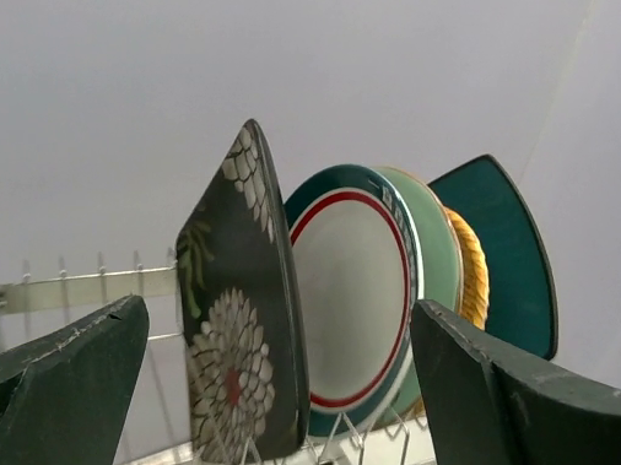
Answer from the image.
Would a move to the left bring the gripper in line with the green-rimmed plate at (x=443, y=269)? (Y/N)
N
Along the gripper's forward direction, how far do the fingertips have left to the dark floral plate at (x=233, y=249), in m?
Approx. 0.136 m
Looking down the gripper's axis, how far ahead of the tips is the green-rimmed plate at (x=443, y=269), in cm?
Approx. 9.9 cm
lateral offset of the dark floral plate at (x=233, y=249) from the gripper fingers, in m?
0.038 m to the left
